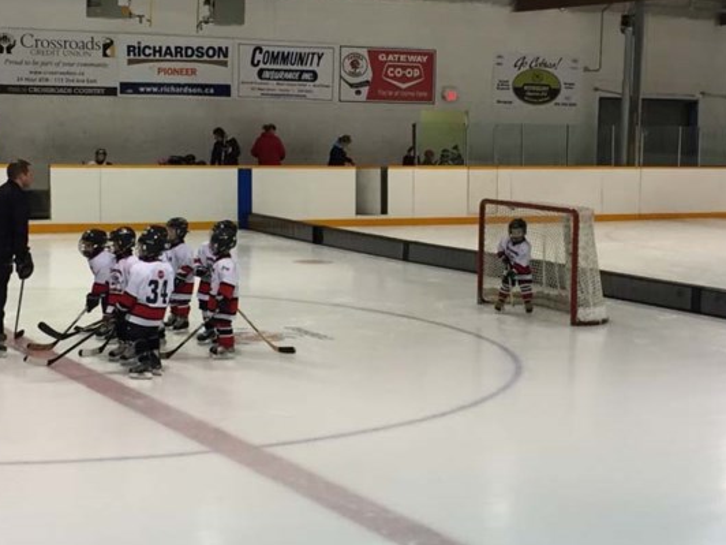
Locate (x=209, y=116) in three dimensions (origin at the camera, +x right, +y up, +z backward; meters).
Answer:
(-2.79, 2.83, -22.68)

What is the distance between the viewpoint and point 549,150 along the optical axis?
2464 centimetres

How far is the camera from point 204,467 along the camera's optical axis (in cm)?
598

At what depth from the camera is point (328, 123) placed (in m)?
23.8

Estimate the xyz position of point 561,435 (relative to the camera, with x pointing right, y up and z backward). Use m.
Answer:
(1.07, -0.87, -6.82)

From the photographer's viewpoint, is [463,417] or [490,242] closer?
[463,417]

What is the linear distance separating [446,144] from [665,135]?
13.9 feet

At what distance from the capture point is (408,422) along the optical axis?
7062 mm

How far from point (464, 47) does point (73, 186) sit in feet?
31.2

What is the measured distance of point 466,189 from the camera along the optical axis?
70.7 ft

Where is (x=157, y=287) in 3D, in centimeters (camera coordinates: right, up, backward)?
(-129, -9, -789)

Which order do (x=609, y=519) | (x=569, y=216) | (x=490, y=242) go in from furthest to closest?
(x=490, y=242) > (x=569, y=216) > (x=609, y=519)

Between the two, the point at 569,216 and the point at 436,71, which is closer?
the point at 569,216

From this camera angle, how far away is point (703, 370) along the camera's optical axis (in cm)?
881

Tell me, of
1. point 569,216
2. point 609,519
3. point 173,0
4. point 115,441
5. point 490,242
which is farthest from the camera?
point 173,0

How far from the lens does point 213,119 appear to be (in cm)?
2273

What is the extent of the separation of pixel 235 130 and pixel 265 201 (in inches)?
130

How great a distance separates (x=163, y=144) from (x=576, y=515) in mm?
17855

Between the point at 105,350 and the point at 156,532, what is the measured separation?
13.7ft

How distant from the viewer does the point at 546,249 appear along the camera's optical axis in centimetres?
1191

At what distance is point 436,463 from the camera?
6176 mm

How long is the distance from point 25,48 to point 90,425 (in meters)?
15.6
